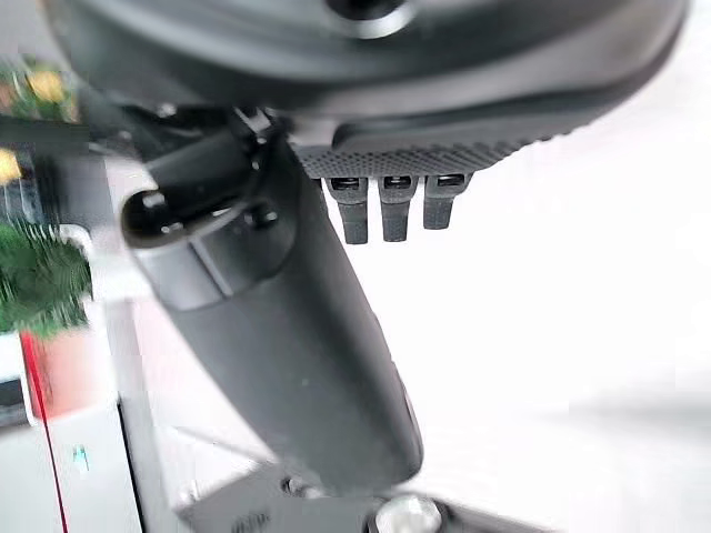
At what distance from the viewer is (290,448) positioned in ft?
0.29

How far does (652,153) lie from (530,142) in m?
0.56

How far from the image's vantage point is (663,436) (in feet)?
1.60

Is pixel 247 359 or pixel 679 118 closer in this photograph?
pixel 247 359

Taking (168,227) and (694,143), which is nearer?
(168,227)

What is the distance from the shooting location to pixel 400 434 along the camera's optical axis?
0.335 ft

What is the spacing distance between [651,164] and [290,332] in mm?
602

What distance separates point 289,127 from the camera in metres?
0.06

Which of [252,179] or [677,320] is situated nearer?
[252,179]

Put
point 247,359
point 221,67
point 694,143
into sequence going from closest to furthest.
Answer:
point 221,67 < point 247,359 < point 694,143

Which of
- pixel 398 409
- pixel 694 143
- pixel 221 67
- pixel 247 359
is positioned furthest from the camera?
pixel 694 143

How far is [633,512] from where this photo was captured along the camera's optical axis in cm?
52.6

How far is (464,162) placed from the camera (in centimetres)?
7.9

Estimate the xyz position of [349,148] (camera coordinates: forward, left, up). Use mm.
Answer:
(71, 1, 28)

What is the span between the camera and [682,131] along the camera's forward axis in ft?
1.41

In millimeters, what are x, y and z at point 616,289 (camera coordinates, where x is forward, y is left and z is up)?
(505, -401, -12)

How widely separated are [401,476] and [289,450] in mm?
42

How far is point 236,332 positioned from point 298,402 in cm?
2.5

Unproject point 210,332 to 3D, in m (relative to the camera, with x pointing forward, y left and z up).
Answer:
(0.067, 0.028, -0.010)

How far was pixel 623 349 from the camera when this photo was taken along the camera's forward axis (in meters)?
0.51

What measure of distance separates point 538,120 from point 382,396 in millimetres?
76

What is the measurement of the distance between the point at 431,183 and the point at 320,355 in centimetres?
8.5

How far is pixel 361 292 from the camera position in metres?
0.09
